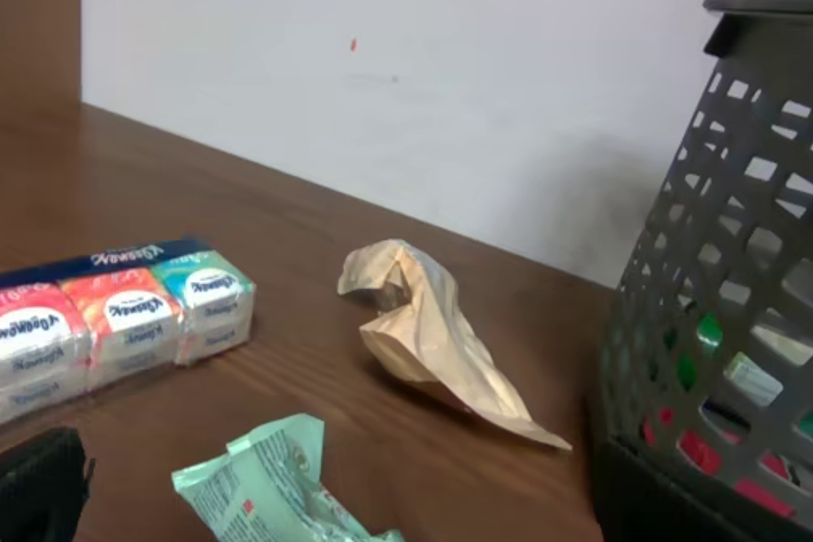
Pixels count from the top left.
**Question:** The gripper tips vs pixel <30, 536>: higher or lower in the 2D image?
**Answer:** higher

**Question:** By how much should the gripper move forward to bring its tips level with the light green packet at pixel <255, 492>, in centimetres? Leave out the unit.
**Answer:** 9.7

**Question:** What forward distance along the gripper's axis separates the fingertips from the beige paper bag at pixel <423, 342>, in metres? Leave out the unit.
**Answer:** 0.218

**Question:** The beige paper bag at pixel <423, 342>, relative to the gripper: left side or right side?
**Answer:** right

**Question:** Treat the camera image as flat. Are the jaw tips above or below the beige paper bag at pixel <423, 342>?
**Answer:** below

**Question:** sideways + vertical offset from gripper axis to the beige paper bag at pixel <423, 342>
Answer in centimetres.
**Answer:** right 5.5, then down 11.9

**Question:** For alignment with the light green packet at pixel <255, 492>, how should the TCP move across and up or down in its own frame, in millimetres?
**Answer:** left 37, then down 120

